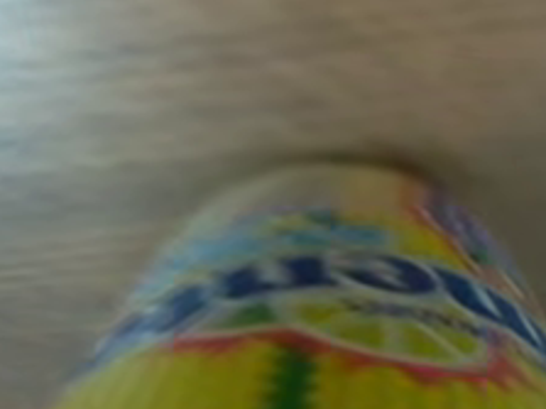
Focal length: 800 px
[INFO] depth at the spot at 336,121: 11.4cm.
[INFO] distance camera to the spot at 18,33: 11.6cm.
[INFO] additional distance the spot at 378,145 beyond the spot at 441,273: 2.9cm.
